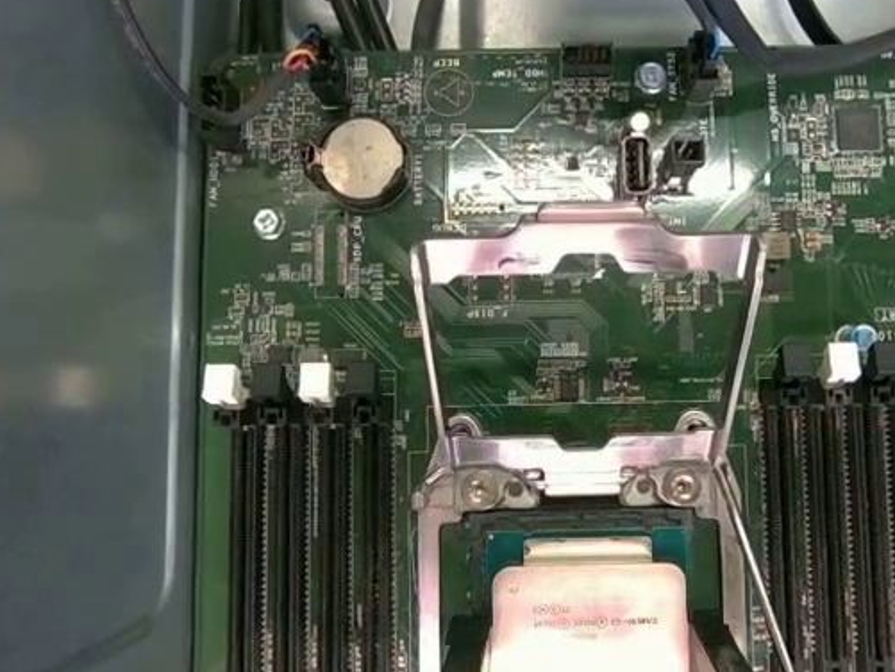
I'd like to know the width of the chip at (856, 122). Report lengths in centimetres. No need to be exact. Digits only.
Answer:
1
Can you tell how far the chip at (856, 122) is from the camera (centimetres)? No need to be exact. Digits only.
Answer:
18
